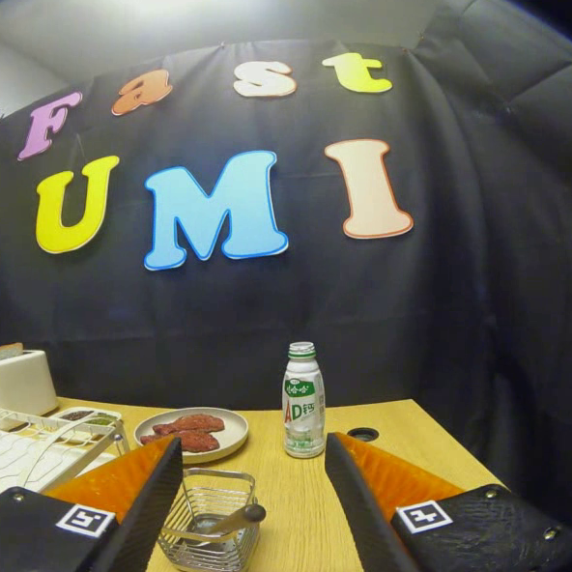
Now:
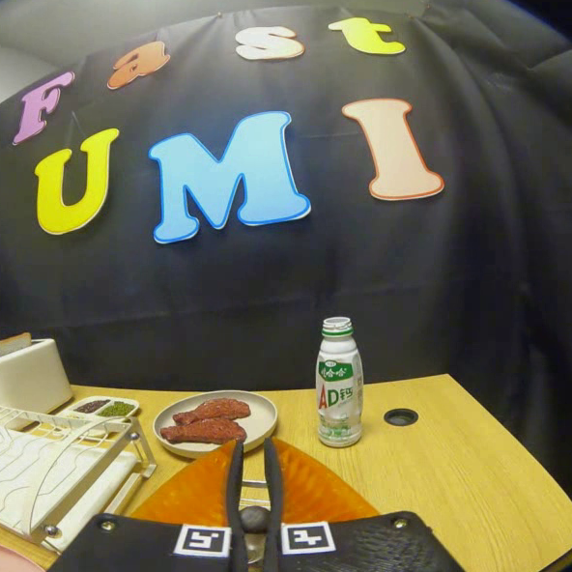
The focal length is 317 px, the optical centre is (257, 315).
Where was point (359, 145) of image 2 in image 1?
[337, 185]
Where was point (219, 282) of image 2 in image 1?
[202, 308]
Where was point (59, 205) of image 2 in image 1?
[57, 225]
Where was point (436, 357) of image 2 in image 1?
[401, 384]
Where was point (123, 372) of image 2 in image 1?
[107, 387]
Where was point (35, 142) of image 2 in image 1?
[39, 160]
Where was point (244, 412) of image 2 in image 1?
[219, 426]
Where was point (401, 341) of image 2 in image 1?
[368, 369]
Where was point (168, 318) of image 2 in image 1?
[152, 339]
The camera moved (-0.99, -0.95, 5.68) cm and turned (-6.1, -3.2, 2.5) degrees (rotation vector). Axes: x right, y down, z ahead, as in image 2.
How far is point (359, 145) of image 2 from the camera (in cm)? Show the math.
Match in image 1: (337, 185)
Lens distortion: too large to triangulate
Depth by eye ≈ 53.3 cm
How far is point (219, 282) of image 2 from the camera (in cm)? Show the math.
Match in image 1: (202, 308)
Lens distortion: small
With the camera's turn undone = (202, 308) rotated by (6.1, 3.2, -2.5) degrees = (219, 276)
Parallax in y = 276 − 282 = -6 px, too small to triangulate
Depth by eye ≈ 63.6 cm
